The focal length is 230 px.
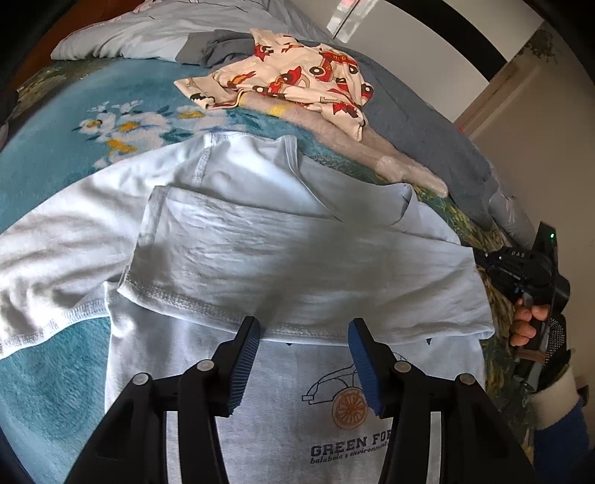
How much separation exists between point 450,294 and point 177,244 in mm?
245

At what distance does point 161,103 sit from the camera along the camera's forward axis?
0.193 m

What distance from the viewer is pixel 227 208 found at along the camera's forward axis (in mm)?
149

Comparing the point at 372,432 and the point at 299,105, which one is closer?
the point at 372,432

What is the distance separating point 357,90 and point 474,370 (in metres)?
0.429

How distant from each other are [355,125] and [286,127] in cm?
8.7

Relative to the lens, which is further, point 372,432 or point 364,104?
point 364,104

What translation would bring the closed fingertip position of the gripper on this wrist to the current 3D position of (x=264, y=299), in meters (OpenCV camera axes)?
(-0.022, -0.013, 0.000)

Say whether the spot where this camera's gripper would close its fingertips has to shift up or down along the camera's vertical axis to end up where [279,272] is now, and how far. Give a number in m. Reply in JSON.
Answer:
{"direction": "up", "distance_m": 0.028}

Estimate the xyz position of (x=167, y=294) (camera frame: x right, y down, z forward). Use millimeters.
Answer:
(-73, 18, 108)

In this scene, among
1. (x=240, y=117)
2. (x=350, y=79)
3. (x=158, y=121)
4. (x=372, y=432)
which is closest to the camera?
(x=372, y=432)

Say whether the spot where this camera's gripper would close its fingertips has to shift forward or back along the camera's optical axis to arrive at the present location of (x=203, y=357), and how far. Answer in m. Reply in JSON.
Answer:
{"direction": "back", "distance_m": 0.027}

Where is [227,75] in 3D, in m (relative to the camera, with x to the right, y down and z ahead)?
(-0.110, -0.275, 0.239)

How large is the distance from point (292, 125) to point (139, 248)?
0.745 ft

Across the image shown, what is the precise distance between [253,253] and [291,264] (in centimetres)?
2.6

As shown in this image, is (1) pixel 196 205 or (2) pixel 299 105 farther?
(2) pixel 299 105

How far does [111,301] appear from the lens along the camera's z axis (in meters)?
0.090

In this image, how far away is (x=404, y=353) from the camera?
0.150 m

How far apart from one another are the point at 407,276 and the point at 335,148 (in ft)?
0.561

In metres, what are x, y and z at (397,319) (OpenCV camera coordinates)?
(0.073, 0.044, 0.159)

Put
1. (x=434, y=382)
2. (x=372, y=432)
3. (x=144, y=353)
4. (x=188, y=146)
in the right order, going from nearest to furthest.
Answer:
(x=434, y=382), (x=144, y=353), (x=372, y=432), (x=188, y=146)

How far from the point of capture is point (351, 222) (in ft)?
0.642

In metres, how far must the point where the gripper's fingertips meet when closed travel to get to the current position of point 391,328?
0.071

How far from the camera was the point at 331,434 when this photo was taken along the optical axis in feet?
0.343

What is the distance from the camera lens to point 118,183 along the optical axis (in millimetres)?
125

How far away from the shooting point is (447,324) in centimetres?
17.7

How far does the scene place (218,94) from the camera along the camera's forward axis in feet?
0.735
